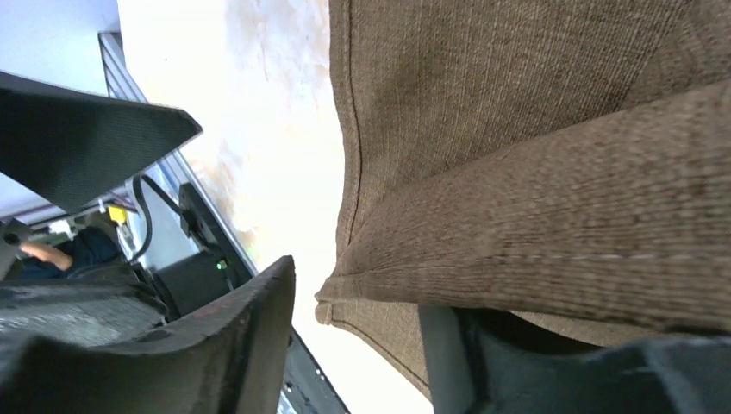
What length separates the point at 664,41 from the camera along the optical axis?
0.285 ft

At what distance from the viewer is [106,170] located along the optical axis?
160 millimetres

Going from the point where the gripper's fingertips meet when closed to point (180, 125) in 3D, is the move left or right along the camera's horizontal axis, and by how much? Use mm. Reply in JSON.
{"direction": "left", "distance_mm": 73}

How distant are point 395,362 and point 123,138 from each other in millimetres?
182

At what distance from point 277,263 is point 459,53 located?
0.094 meters

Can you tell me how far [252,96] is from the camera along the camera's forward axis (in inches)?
9.16

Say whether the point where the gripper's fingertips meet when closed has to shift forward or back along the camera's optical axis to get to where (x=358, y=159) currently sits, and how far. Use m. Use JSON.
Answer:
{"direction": "forward", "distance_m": 0.031}

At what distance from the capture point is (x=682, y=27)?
0.084 m

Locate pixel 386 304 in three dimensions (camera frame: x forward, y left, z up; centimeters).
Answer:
(20.8, -1.2, -5.3)

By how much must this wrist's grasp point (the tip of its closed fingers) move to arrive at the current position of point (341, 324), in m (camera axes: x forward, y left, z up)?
(0.091, 0.012, -0.054)

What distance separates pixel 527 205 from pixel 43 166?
0.601 ft

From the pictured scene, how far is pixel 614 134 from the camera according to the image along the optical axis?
2.91 inches

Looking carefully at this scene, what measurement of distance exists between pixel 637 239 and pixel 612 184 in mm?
12

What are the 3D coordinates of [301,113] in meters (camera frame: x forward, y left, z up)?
(0.202, 0.035, 0.052)

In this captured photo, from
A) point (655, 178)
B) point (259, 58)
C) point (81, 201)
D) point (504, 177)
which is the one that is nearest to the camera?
point (655, 178)

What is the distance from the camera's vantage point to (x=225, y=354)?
0.072 metres

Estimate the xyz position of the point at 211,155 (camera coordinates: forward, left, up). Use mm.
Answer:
(320, 133, 46)

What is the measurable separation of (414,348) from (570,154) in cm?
15.4

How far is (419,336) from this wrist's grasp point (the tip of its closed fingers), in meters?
0.076

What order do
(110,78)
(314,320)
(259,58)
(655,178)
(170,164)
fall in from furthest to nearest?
(110,78) → (170,164) → (314,320) → (259,58) → (655,178)

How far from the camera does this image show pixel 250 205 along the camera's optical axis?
0.300 m

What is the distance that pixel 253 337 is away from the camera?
89 millimetres

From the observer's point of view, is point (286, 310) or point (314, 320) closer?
point (286, 310)

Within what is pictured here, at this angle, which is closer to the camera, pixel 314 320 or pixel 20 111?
pixel 20 111

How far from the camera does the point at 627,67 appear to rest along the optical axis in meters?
0.094

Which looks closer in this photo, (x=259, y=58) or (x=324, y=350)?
(x=259, y=58)

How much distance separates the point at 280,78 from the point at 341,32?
59 mm
